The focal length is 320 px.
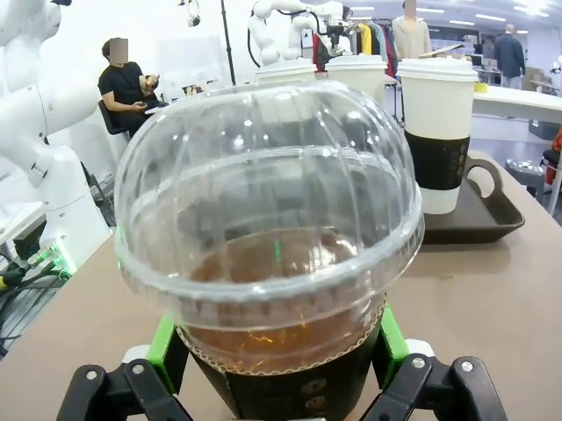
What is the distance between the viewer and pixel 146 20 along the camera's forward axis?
238.7 cm

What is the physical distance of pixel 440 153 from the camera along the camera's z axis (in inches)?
11.55

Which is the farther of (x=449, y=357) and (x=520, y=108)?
(x=520, y=108)

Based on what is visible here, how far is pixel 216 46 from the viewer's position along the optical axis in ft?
6.732

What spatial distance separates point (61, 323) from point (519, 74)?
6.295 meters

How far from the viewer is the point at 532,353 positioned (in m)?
0.163

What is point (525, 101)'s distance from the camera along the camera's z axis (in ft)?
3.792

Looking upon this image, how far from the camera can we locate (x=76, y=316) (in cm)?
26.1

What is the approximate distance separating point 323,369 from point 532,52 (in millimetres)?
6781

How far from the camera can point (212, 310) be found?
0.067 metres

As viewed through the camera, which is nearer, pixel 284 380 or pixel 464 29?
pixel 284 380

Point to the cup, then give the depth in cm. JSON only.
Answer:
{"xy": [271, 263], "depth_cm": 7.4}

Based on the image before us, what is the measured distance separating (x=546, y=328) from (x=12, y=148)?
0.755m

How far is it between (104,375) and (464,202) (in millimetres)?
402

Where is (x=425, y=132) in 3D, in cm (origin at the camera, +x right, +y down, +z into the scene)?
(14.5, -8.8, 29.1)

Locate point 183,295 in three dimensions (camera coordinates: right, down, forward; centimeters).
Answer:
(-2.2, 1.7, 6.7)

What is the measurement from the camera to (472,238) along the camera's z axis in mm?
279
